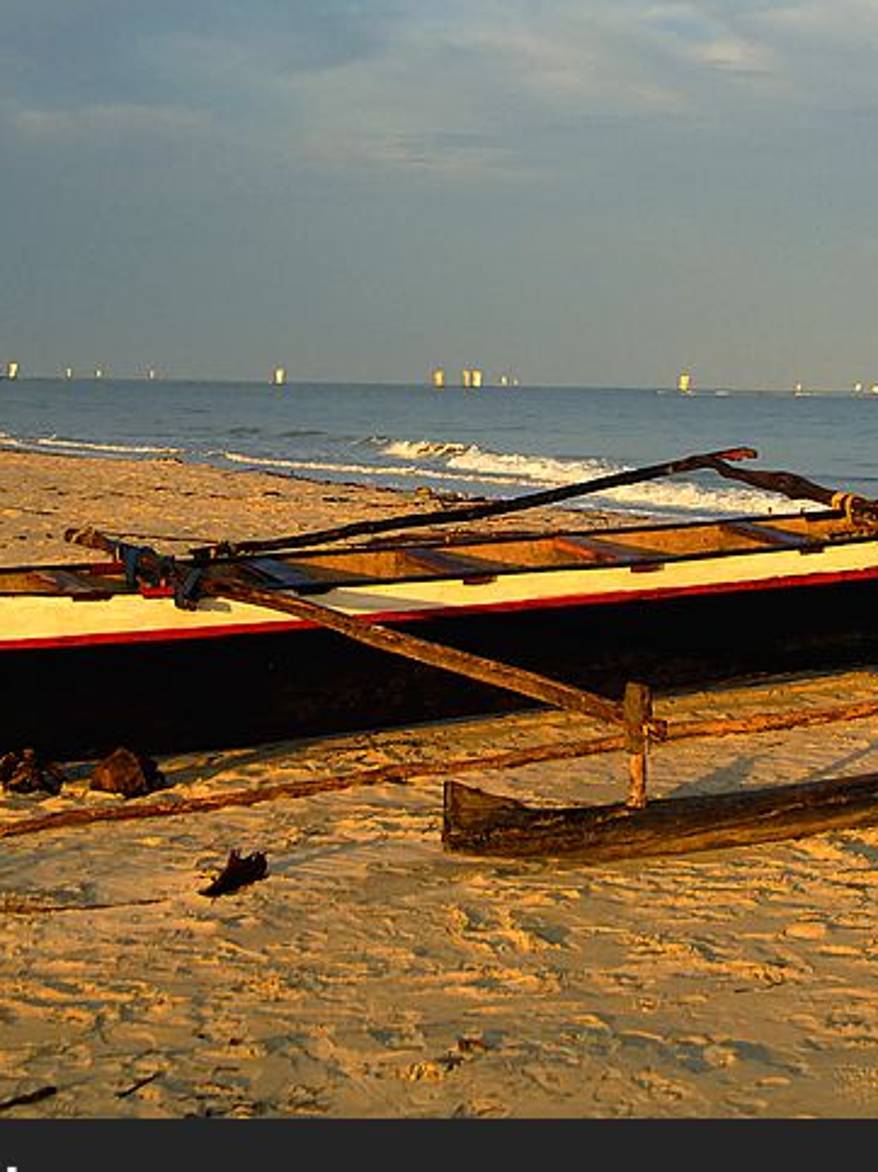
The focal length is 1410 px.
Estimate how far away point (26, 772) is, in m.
6.36
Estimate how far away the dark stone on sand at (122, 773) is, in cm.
634.0
